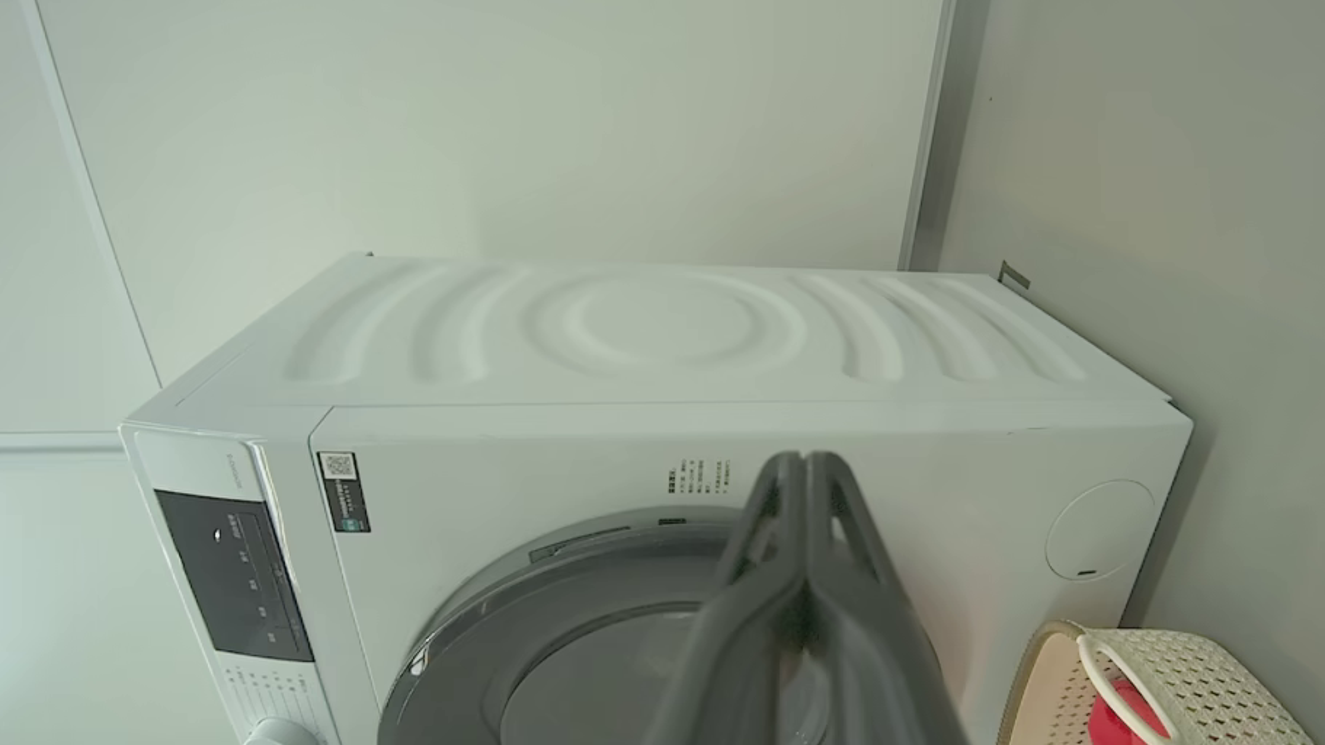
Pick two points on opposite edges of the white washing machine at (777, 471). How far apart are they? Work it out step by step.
Actual span ≈ 68.5 cm
Edges: (217, 679), (1101, 352)
Span in the image = √((1101 − 217)² + (679 − 352)²) = 943 px
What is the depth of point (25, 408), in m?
0.880
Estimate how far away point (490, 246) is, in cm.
92.0
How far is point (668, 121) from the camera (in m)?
0.893
